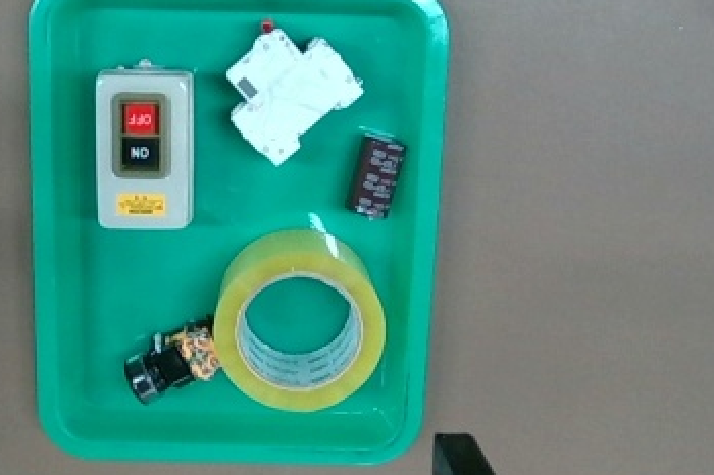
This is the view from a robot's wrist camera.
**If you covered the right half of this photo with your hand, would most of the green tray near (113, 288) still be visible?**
yes

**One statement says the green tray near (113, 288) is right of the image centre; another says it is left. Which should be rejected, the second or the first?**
the first

